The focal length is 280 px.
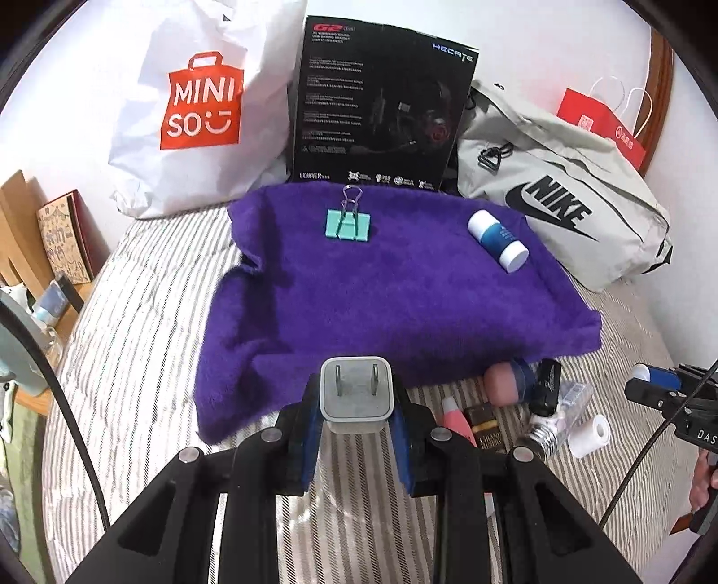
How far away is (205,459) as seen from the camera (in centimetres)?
6.6

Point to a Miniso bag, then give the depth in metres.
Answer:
(198,108), 0.176 metres

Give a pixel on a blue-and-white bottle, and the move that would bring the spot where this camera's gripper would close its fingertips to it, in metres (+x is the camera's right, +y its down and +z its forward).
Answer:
(496,241), offset (0.157, -0.114, 0.141)

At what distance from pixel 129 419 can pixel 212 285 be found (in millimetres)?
136

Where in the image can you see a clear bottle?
(554,418)

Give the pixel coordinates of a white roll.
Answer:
(590, 436)

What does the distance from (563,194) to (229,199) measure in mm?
428

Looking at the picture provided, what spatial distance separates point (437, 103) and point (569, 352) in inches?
12.71

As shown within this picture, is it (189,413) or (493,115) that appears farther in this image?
(493,115)

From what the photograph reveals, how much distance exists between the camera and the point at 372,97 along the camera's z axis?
0.830 feet

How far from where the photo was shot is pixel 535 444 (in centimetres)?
13.9

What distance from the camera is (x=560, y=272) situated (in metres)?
0.252

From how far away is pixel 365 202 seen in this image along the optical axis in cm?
28.8

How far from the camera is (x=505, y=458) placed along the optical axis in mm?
66

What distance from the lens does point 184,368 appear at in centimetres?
17.0

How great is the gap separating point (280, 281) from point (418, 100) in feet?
0.897

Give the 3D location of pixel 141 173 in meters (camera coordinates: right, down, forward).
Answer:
(-0.243, -0.157, 0.212)

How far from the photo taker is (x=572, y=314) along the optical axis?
22.8 cm

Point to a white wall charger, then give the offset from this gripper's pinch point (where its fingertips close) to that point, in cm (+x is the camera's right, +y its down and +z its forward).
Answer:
[357, 393], offset (0.1, -0.4, -3.0)

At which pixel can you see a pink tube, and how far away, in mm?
(456, 418), 164 mm

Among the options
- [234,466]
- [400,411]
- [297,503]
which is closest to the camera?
[234,466]

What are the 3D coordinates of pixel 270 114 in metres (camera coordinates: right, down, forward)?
(-0.092, -0.212, 0.231)

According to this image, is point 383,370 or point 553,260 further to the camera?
point 553,260
